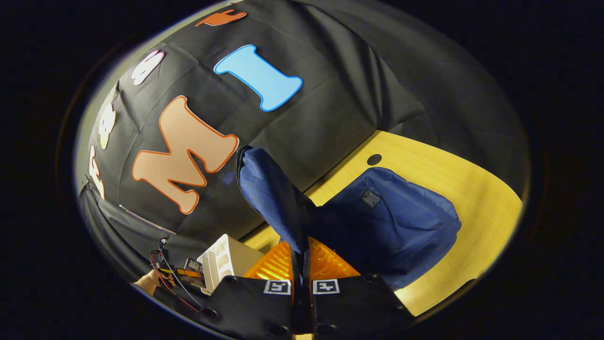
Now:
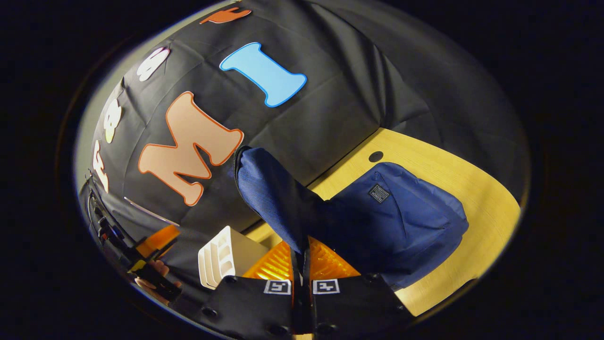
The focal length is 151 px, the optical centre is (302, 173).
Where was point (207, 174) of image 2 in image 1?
[202, 182]
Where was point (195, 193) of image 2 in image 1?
[190, 201]
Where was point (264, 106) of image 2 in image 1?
[260, 110]
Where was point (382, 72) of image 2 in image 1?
[378, 74]
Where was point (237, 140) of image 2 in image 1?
[232, 146]
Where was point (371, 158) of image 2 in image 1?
[369, 161]
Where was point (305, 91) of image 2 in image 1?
[301, 95]
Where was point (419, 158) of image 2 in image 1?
[418, 160]
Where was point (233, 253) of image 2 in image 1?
[232, 262]
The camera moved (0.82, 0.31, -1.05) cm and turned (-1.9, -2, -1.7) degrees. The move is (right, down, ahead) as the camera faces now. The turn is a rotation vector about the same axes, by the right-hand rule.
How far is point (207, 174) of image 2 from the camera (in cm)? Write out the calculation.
In image 1: (202, 182)
Lens distortion: too large to triangulate
Depth by eye ~ 38.1 cm
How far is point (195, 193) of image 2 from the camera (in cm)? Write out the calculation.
In image 1: (190, 201)
Lens distortion: too large to triangulate
Depth by eye ~ 38.8 cm
